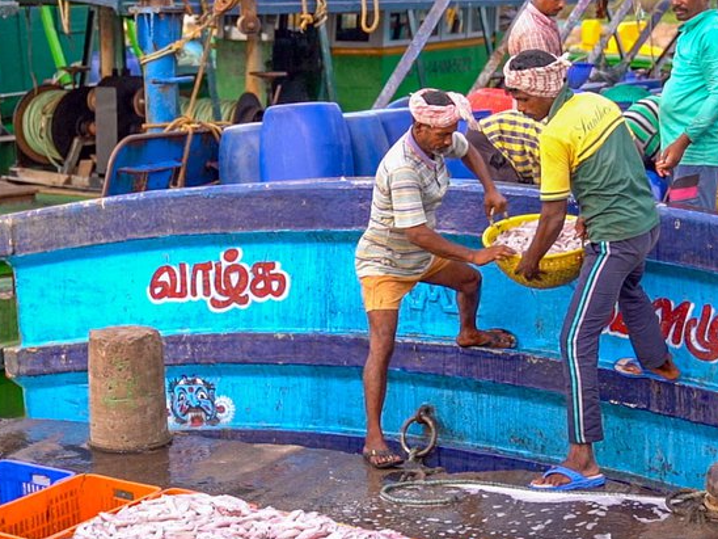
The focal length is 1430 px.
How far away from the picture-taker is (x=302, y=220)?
6933mm

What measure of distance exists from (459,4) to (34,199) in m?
5.42

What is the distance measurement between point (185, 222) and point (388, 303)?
1.49m

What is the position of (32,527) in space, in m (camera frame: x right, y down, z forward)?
(-1.19, 0.94, 5.28)

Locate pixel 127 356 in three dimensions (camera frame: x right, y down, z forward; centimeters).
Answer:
(-103, 39, 644)

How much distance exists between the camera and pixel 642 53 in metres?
24.7

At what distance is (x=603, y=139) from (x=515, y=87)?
40cm

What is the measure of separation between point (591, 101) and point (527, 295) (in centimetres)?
120

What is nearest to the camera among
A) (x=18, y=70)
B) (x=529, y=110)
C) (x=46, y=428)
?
(x=529, y=110)

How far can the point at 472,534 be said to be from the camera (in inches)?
209

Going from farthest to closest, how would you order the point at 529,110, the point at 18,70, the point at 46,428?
the point at 18,70
the point at 46,428
the point at 529,110

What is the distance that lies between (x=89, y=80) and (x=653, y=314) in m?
9.33

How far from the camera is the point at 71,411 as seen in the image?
786 centimetres

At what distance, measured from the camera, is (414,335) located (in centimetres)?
682

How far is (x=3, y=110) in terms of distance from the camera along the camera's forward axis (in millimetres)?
14683

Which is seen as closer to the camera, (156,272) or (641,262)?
(641,262)

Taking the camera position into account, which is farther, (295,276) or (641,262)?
(295,276)

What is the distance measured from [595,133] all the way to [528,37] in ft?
5.00

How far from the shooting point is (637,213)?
18.4 ft

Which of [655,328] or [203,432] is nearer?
[655,328]

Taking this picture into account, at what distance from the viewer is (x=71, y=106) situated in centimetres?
1239

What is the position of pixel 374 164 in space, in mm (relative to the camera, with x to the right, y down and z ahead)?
(87, -602, 8184)

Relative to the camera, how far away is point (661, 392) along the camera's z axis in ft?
20.1
